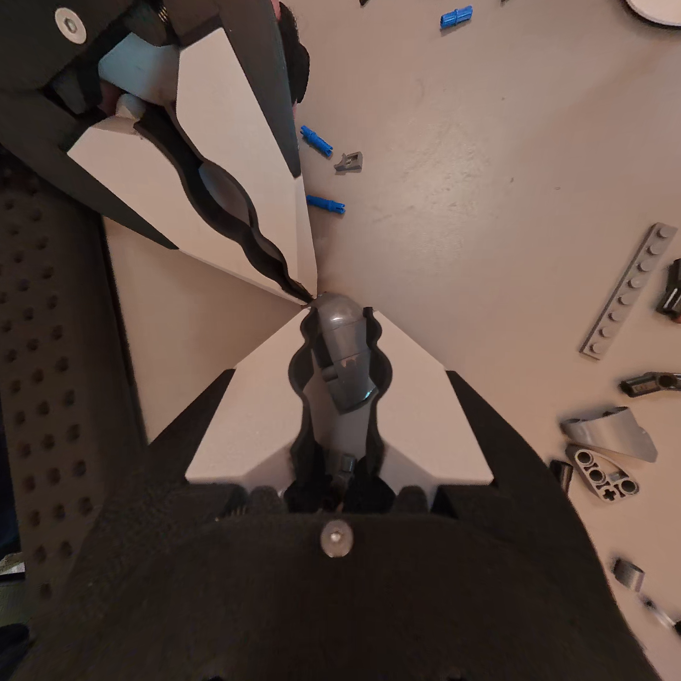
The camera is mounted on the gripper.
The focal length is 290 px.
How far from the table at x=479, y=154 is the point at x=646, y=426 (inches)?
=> My estimate is 5.9in.
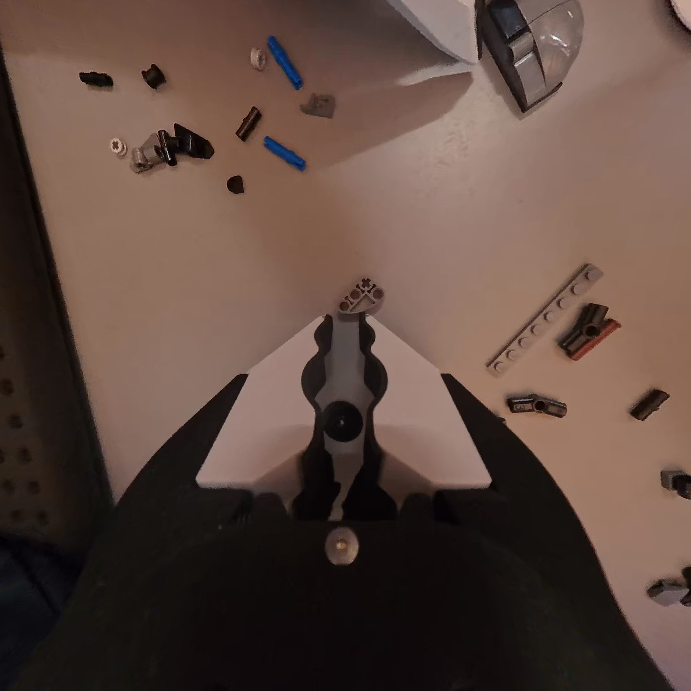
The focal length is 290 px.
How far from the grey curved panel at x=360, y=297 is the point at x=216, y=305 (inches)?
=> My estimate is 3.4in.
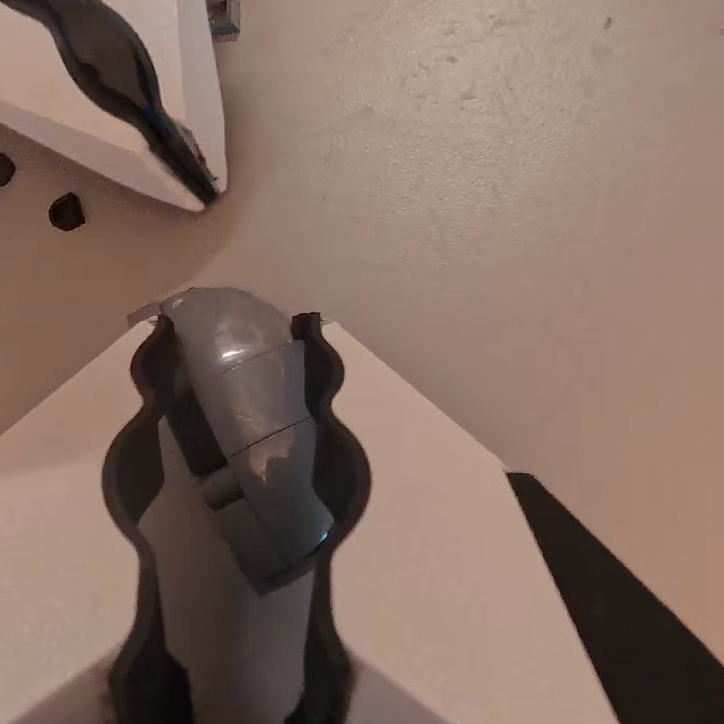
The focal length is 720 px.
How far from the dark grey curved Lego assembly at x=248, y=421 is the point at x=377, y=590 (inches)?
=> My estimate is 2.7in.
